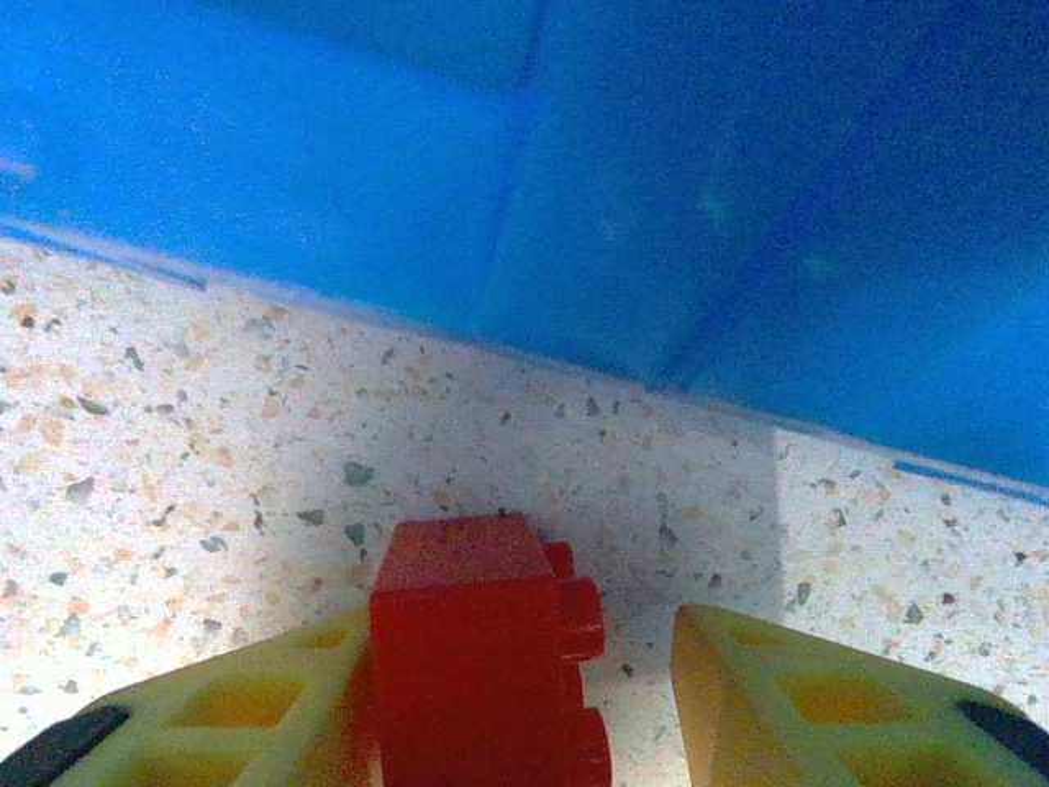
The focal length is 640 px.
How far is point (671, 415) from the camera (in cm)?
9.8
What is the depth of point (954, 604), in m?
0.105
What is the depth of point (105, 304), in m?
0.089
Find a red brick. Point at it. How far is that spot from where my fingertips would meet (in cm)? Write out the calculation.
Where the fingertips would meet: at (536, 638), depth ≈ 9.3 cm
Red brick: at (476, 632), depth ≈ 6.6 cm
Ahead = object depth - fingertip depth = 6.6 - 9.3 = -2.7 cm
Right of the fingertips ≈ -0.7 cm
Down from the fingertips ≈ -1.1 cm
Total distance = √(ahead² + right² + down²) = √((-2.7)² + (-0.7)² + (-1.1)²) = 3.0 cm
